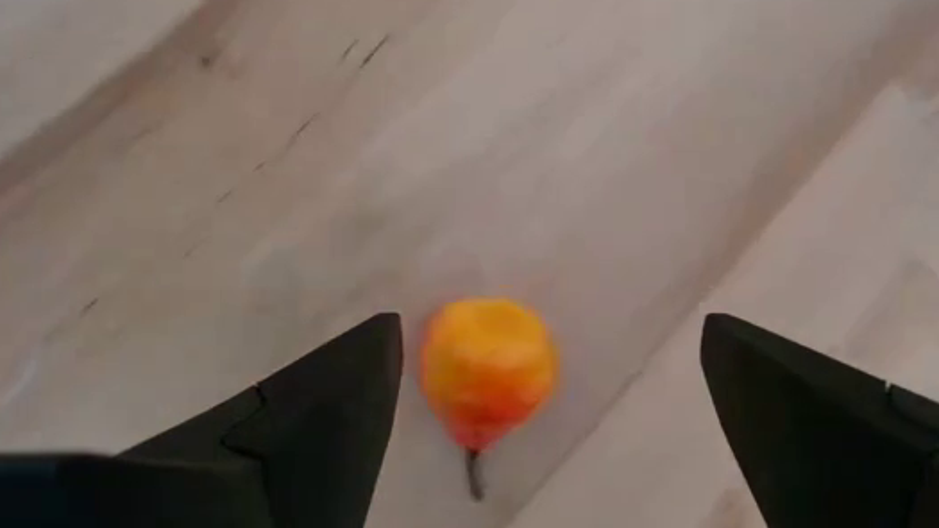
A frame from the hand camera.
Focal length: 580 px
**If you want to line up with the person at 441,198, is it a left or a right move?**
I can't spot any person.

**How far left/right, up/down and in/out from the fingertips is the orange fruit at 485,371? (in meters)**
That's 0.014 meters to the left, 0.009 meters down and 0.004 meters forward.

